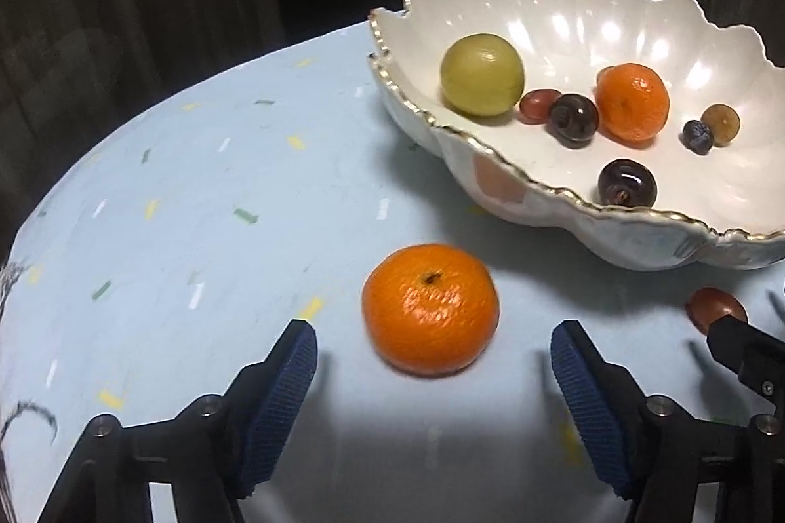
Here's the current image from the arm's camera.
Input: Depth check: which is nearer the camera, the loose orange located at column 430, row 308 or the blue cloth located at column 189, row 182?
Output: loose orange
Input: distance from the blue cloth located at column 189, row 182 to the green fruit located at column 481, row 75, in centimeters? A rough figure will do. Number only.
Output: 18
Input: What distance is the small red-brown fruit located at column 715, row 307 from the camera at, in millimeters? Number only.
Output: 134
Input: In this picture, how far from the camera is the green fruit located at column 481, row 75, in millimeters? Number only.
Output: 199
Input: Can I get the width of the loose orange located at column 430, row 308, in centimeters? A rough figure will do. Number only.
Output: 5
